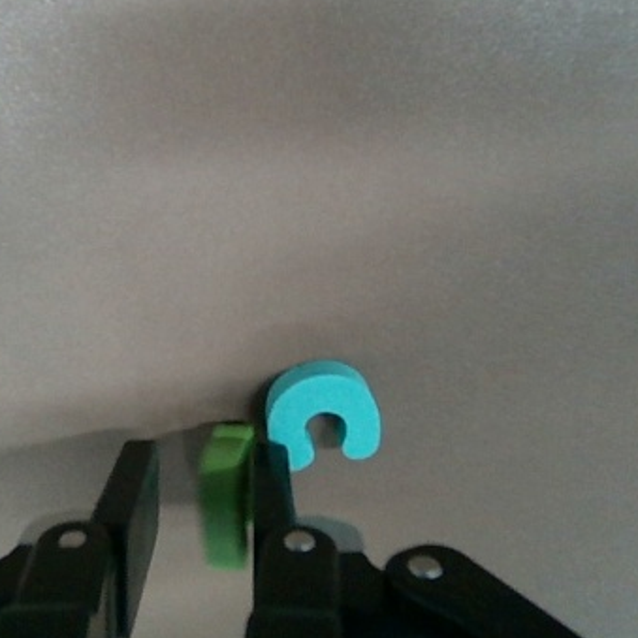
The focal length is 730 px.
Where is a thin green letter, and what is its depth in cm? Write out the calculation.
Location: (224, 495)
Edge pixels: (221, 567), (228, 422)
Size in the image = sqrt((228 - 221)^2 + (567 - 422)^2) = 145 px
Actual size ≈ 3.1 cm
Depth = focal length * actual size / size in the image = 730 * 3.1 / 145 = 15.6 cm
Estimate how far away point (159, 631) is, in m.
0.178
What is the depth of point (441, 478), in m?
0.173
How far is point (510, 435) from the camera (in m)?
0.172
